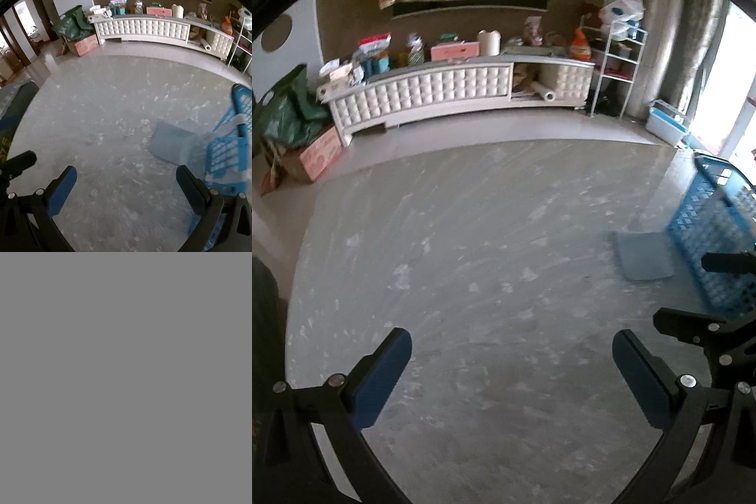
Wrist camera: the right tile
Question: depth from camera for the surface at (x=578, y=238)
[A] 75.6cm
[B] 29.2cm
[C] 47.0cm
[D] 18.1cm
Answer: B

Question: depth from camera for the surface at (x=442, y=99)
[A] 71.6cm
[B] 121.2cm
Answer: B

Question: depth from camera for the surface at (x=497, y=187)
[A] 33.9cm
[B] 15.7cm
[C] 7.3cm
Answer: A

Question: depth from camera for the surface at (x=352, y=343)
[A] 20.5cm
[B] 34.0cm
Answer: A

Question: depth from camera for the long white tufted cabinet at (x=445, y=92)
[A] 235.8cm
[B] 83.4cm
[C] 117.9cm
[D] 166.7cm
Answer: C

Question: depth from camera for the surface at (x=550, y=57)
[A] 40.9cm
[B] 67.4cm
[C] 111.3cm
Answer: C

